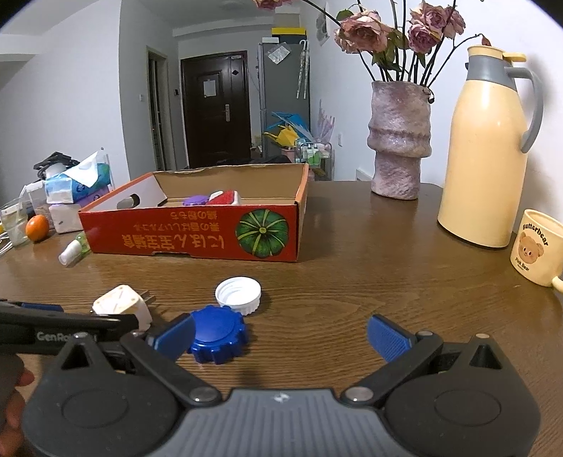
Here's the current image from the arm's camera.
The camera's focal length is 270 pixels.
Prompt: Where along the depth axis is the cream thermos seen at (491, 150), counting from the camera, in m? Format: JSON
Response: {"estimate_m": 0.272}

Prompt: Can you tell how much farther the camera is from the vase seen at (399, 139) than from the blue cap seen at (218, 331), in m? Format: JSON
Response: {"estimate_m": 0.263}

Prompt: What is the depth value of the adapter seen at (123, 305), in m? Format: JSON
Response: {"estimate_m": 0.187}

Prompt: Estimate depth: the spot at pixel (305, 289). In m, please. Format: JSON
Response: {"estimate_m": 0.257}

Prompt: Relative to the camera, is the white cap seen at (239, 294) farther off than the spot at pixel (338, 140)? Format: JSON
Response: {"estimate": false}

